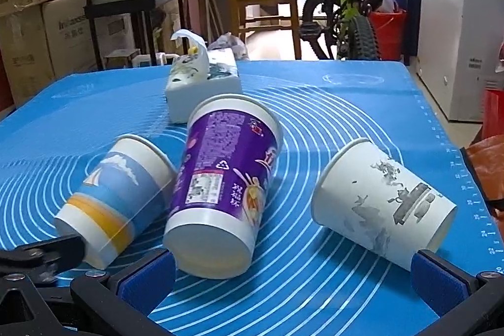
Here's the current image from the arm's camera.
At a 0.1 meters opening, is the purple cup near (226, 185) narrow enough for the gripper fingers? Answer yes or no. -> yes
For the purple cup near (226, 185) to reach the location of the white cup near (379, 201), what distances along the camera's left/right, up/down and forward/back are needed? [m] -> right: 0.091, down: 0.009, back: 0.005
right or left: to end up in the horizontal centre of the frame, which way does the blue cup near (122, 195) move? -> right
